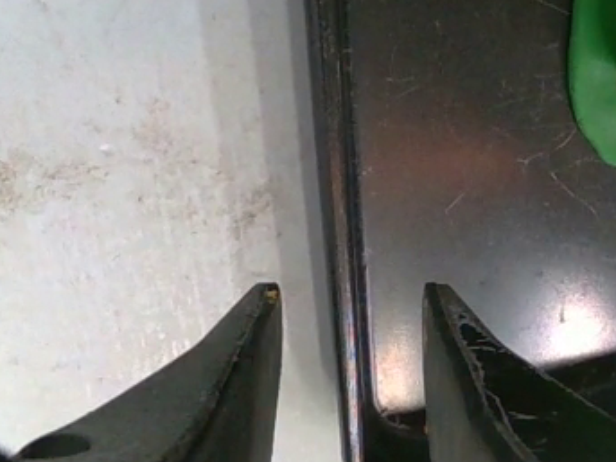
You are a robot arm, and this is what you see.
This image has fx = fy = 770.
I'm trying to tell which is farther from the camera, pixel x=613, y=358 or pixel x=279, y=65.
Answer: Pixel x=613, y=358.
Depth to pixel x=606, y=450, please. Answer in centimetres.
Answer: 7.0 centimeters.
Estimate the camera's range to pixel x=394, y=315. Answer in centimetres.
Answer: 24.1 centimeters.
Pixel x=564, y=288 closer than pixel x=485, y=8?
Answer: No.
What's the as-the-crow-flies distance from pixel x=613, y=358 to pixel x=564, y=288, in centimetres?
Answer: 4.5 centimeters.
